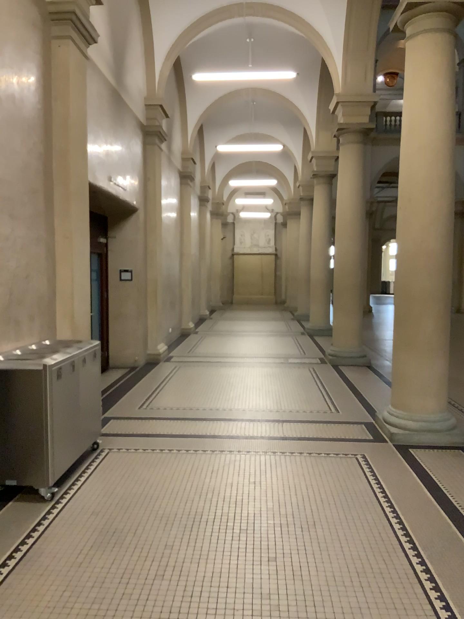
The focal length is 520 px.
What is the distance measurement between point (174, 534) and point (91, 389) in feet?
6.27

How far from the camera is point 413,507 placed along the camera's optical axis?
359 cm

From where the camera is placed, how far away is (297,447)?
4750 millimetres

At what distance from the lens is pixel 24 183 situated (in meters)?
4.42

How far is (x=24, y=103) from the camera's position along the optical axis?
4375 millimetres

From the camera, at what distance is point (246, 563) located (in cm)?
293

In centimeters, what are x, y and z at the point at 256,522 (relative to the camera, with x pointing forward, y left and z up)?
(338, -16, -143)

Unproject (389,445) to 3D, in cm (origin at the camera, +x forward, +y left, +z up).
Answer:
(480, -147, -132)

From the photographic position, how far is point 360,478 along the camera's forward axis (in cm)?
405

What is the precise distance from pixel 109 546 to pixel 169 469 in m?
1.16

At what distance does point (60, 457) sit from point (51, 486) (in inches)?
8.3

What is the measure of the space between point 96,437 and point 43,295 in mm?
1431

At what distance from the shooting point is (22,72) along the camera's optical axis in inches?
170

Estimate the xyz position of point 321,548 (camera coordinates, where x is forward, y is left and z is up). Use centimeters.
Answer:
(307, -54, -146)

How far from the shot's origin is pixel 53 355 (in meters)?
3.95

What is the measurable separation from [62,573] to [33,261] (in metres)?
2.68

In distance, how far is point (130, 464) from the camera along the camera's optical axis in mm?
4336
